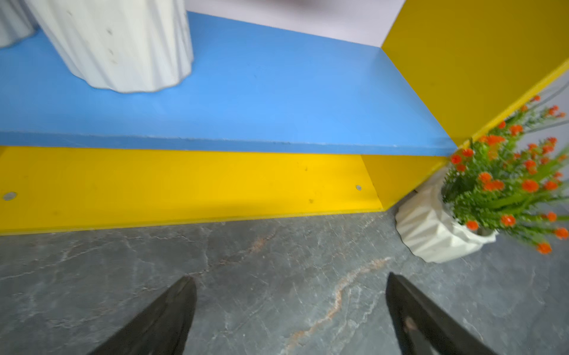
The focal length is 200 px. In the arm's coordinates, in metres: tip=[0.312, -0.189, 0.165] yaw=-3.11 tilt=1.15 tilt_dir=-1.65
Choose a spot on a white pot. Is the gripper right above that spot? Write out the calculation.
White pot: at (437, 239)
Going straight down, the gripper lands at: (252, 317)
Gap right in the picture ≈ 0.225 m
Gap up in the picture ≈ 0.077 m
Picture right, in the arm's axes = (cos(yaw), sin(yaw)) = (cos(-3.11), sin(-3.11)) = (-1.000, -0.032)
Picture up, in the arm's axes = (-sin(yaw), cos(yaw)) = (0.032, -1.000)
Move = gap right × picture right + gap up × picture up = 0.225 × (-1.000, -0.032) + 0.077 × (0.032, -1.000) = (-0.223, -0.084) m
Goal = tip + move = (0.312, -0.189) + (-0.223, -0.084) = (0.089, -0.273) m
Distance to move = √((-0.223)² + (-0.084)²) = 0.238 m
Lined up (within 0.02 m)? 0.238 ≥ 0.02, so no
